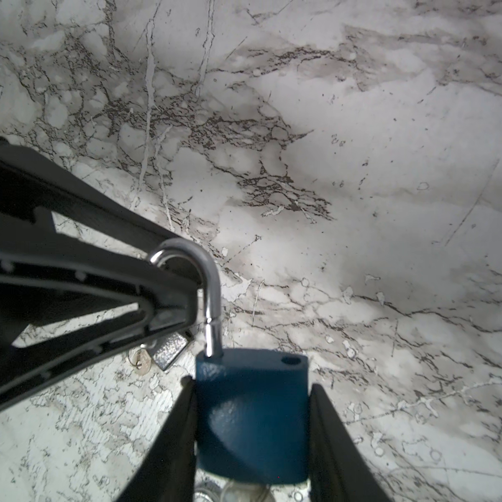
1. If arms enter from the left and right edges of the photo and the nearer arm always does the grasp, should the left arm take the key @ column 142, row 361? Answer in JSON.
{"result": "yes"}
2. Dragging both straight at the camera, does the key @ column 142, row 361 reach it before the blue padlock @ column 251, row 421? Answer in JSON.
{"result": "no"}
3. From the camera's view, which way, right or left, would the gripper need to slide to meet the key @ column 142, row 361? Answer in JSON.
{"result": "left"}
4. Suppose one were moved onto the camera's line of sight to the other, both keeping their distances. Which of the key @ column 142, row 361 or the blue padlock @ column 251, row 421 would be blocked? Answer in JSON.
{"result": "the key"}
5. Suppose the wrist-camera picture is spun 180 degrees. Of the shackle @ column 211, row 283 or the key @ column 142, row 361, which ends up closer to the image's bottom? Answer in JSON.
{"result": "the shackle"}
